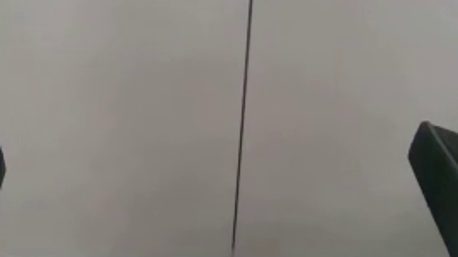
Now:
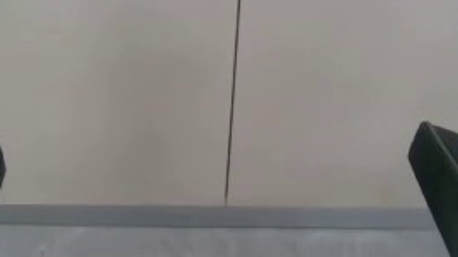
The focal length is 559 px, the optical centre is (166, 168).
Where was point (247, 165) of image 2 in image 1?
[256, 219]
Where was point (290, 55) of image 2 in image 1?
[305, 106]
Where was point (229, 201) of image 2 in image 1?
[235, 255]
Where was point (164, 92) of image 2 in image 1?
[162, 146]
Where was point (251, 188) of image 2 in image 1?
[259, 241]
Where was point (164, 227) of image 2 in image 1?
out of view
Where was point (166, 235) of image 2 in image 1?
out of view
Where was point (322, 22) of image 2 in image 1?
[342, 72]
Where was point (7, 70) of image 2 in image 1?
out of view
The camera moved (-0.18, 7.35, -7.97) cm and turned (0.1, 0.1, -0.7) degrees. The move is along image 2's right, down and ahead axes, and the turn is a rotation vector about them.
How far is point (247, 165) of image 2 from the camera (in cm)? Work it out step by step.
Match in image 1: (256, 219)
Lens distortion: small
Corrected for the turn = (256, 219) rotated by (-0.1, -0.1, 0.7) degrees = (254, 221)
Disparity in y = 221 - 165 = 56 px
Pixels from centre = 221 - 168 = 53 px
Depth = (focal length × move down - pixels from centre × move ahead) / disparity = (559 × 7.35 - 53 × (-7.97)) / 56 = (4108.65 - (-422.41)) / 56 = 4531.06 / 56 = 80.9 cm
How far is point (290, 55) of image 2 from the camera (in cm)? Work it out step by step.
Match in image 1: (305, 106)
Lens distortion: small
Corrected for the turn = (305, 106) rotated by (-0.1, -0.1, 0.7) degrees = (305, 109)
Disparity in y = 109 - 55 = 54 px
Pixels from centre = 109 - 168 = -59 px
Depth = (focal length × move down - pixels from centre × move ahead) / disparity = (559 × 7.35 - (-59) × (-7.97)) / 54 = (4108.65 - 470.23) / 54 = 3638.42 / 54 = 67.4 cm
